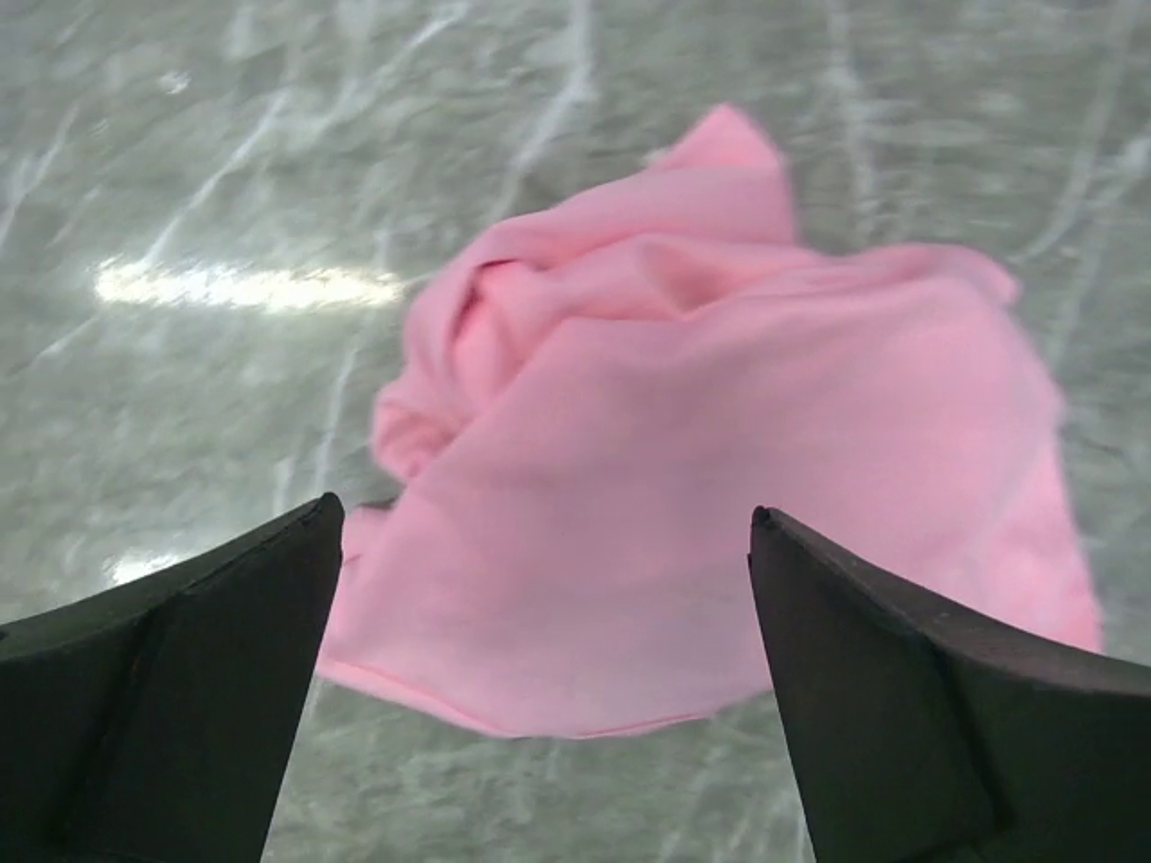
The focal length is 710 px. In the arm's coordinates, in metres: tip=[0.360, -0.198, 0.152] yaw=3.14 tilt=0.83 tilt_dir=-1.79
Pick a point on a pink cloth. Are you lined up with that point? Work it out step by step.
Pink cloth: pixel (641, 367)
Where the gripper would land if lowered vertically: (496, 467)
Offset right in the picture ≈ 0.044 m
Offset up in the picture ≈ 0.034 m
Picture right, in the arm's axes = (cos(yaw), sin(yaw)) = (cos(3.14), sin(3.14)) = (-1.000, 0.002)
Picture up, in the arm's axes = (-sin(yaw), cos(yaw)) = (-0.002, -1.000)
Move = offset right × picture right + offset up × picture up = 0.044 × (-1.000, 0.002) + 0.034 × (-0.002, -1.000) = (-0.044, -0.034) m
Target = tip + move = (0.360, -0.198) + (-0.044, -0.034) = (0.316, -0.232) m
Distance to move = √((-0.044)² + (-0.034)²) = 0.056 m
Lined up (within 0.02 m)? 0.056 ≥ 0.02, so no
